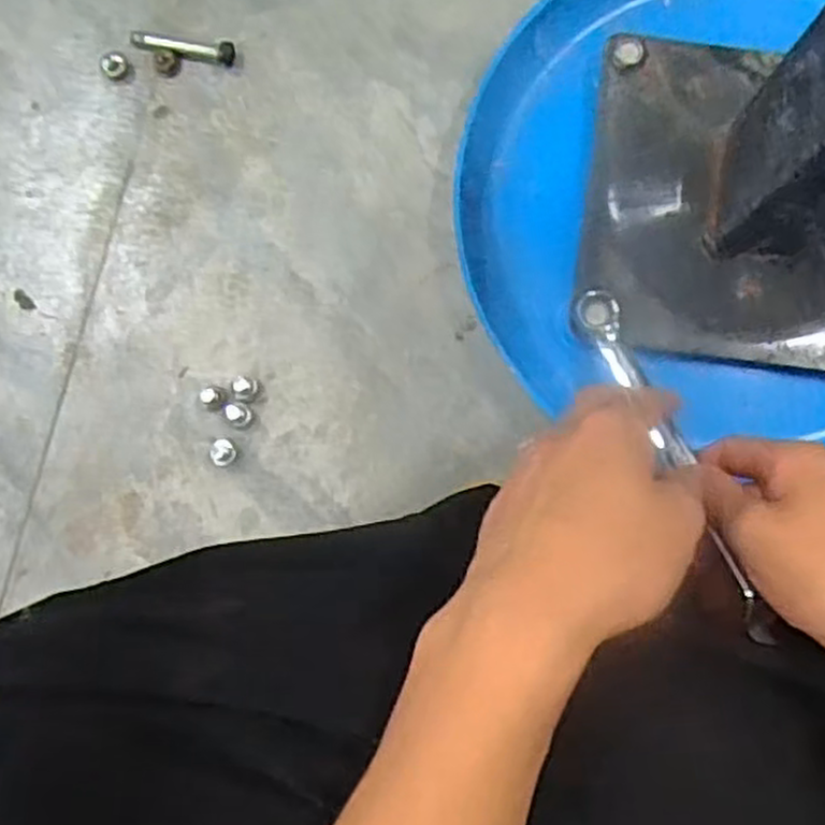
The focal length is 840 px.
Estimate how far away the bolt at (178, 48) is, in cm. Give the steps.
Edge pixels: (130, 36), (235, 54)
Real span ≈ 6.0 cm
Apparent span = √((235 − 130)² + (54 − 36)²) = 107 px
Distance = focal length × real span / apparent span = 840 × 6.0 / 107 = 47.1 cm
